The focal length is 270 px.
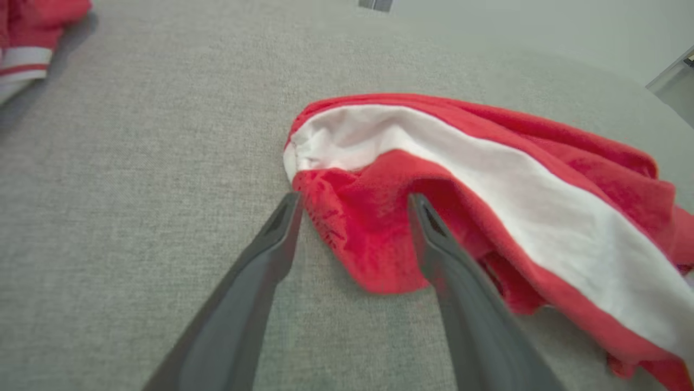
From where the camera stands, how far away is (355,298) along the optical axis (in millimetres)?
125

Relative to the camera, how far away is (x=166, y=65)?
0.580 feet

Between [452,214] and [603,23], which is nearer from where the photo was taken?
[452,214]

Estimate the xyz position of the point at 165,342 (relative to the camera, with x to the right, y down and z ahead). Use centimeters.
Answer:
(-7.1, 6.1, 10.1)

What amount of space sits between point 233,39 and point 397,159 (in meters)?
0.184

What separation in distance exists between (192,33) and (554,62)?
451mm

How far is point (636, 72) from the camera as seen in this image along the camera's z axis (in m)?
0.770

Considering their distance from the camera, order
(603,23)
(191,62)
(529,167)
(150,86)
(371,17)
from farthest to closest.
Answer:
(603,23), (371,17), (191,62), (150,86), (529,167)

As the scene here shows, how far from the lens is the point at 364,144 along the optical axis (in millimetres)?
127

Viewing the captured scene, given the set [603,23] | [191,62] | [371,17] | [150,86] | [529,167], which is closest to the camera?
[529,167]

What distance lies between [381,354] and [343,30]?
0.889 ft

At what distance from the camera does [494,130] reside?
11.6 centimetres

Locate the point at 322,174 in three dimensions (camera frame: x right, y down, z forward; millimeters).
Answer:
(-11, -6, 126)

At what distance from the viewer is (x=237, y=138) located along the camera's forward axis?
6.12 inches

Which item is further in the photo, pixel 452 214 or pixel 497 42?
pixel 497 42

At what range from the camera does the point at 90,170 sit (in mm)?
127

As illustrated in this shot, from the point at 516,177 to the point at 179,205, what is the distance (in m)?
0.154

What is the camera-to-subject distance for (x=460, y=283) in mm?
69

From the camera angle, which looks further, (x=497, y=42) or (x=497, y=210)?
(x=497, y=42)

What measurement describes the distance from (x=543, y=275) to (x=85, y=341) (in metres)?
0.179

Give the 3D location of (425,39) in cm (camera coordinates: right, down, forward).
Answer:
(8.9, -16.5, 29.4)

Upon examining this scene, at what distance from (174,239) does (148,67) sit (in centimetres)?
12.8

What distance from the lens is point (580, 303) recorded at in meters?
0.103
